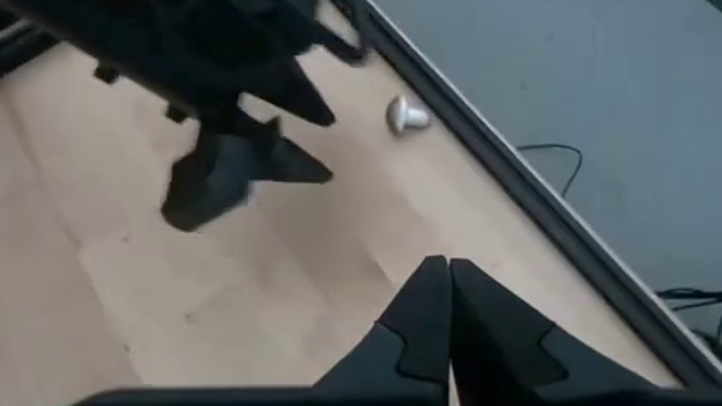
> What's the distance from my viewpoint to the surface at (x=307, y=259) (millimetres)? Leave out the unit.
399
> Find the distance between the surface at (x=59, y=48) and the camera. (in millimetres) Leave out the unit.
512
> Looking at this photo, what's the depth of the surface at (x=665, y=111) (millimetres)? Leave out the unit.
1301
> What's the camera's distance to the surface at (x=635, y=138) (millimetres)? Leave out the unit.
1290
